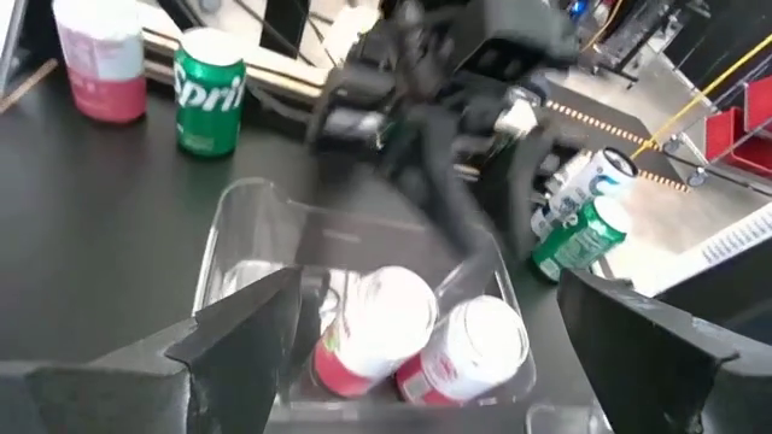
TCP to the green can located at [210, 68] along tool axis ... 0.288 m
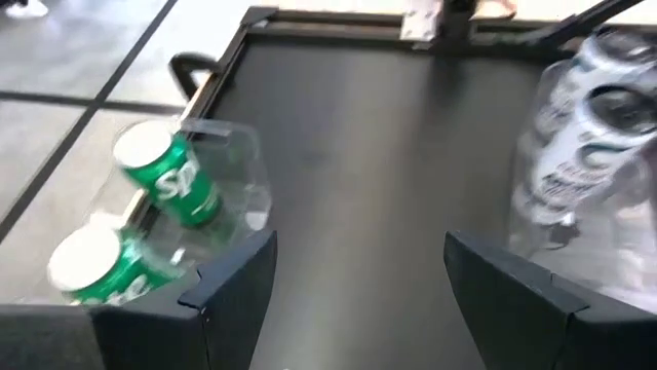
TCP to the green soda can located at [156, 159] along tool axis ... 0.209 m
